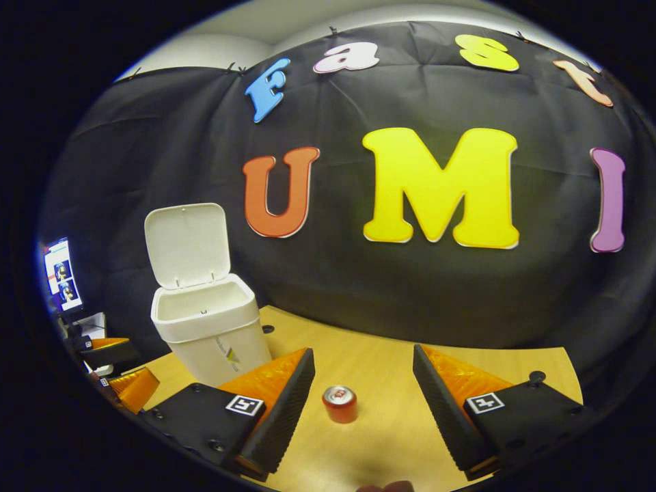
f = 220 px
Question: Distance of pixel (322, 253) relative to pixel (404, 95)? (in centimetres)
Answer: approx. 53.3 centimetres

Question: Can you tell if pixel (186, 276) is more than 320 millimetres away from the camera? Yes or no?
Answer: yes

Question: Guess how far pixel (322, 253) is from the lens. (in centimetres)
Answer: approx. 59.3 centimetres

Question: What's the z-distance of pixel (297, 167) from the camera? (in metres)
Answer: approx. 0.576 metres

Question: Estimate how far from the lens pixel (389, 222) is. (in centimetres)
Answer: approx. 47.7 centimetres

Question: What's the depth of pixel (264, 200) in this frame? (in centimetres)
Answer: approx. 66.0 centimetres

